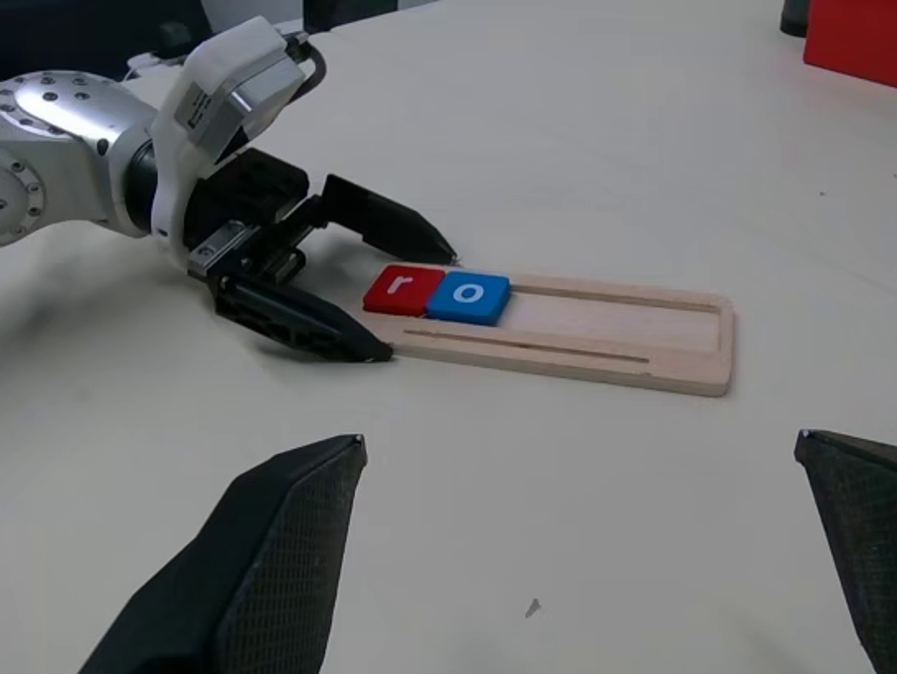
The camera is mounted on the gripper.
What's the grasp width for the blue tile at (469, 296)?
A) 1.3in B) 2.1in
A
